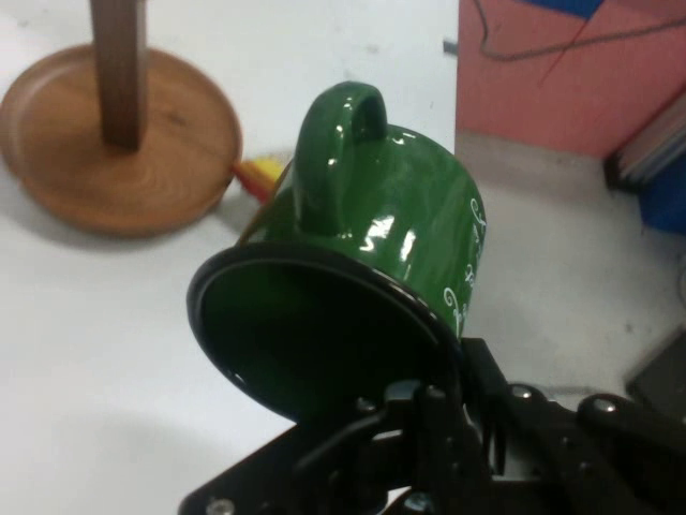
Camera distance of the green mug at (364, 259)? In centimetres, please. Answer: 15.3
What's nearer the camera in this picture, the spot at pixel (377, 449) or the spot at pixel (270, 98)? Answer: spot at pixel (377, 449)
I'd like the distance from the camera to the spot at pixel (580, 152). In centimetres, please. Answer: 139.1
What depth would a depth sensor at the camera report for the spot at pixel (432, 100)? In centimetres, please. Answer: 54.1
The spot at pixel (73, 497) or the spot at pixel (249, 298), which one's closer? Answer: spot at pixel (249, 298)
Let me know the depth of the spot at pixel (386, 188). In centimetres, please. Answer: 17.3
